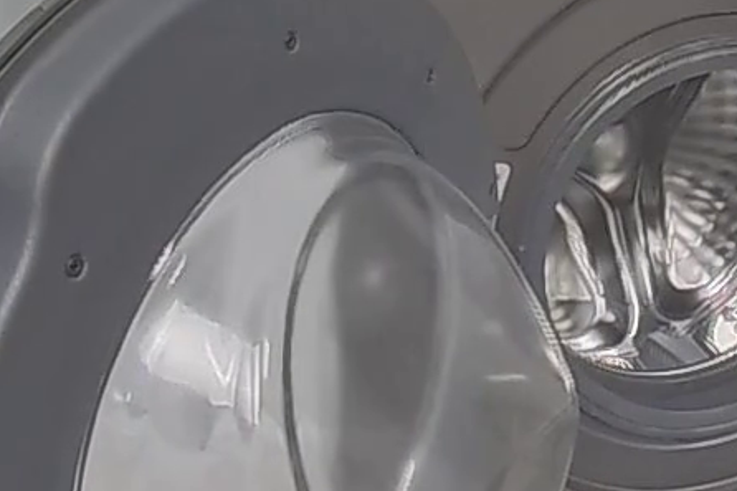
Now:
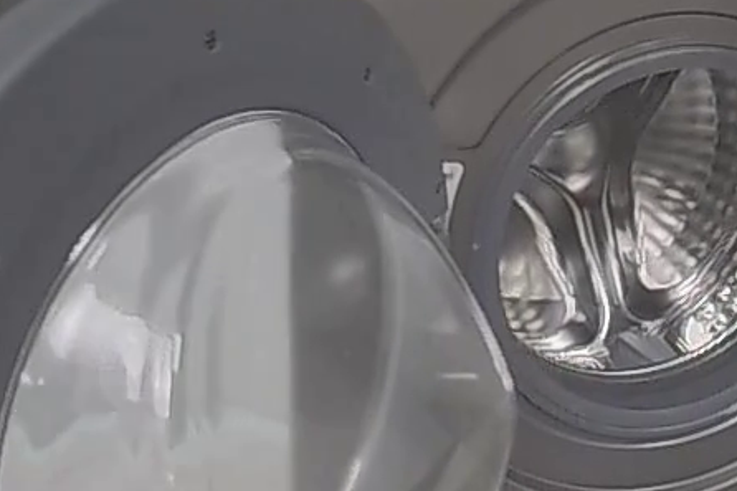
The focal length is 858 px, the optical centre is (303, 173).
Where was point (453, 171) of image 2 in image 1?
[502, 172]
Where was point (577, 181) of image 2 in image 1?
[608, 181]
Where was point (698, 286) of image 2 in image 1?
[726, 286]
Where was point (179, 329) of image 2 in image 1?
[261, 336]
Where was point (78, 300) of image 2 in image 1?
[166, 308]
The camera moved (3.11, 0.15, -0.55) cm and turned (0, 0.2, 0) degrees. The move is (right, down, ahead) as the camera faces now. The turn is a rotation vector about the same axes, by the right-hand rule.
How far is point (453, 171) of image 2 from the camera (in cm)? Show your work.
Same point in image 1: (502, 172)
Lens distortion: small
With the camera's turn undone = (502, 172) rotated by (0, -0.2, 0) degrees = (499, 172)
Disparity in x = 499 - 453 = 46 px
Pixels from centre = 499 - 303 = 196 px
Depth = (focal length · move right - pixels from centre · move ahead) / disparity = (858 · 3.11 - 196 · (-0.55)) / 46 = (2668.38 - (-107.8)) / 46 = 2776.18 / 46 = 60.4 cm
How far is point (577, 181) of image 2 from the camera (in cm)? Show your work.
Same point in image 1: (608, 181)
Lens distortion: too large to triangulate
Depth ≈ 91.6 cm
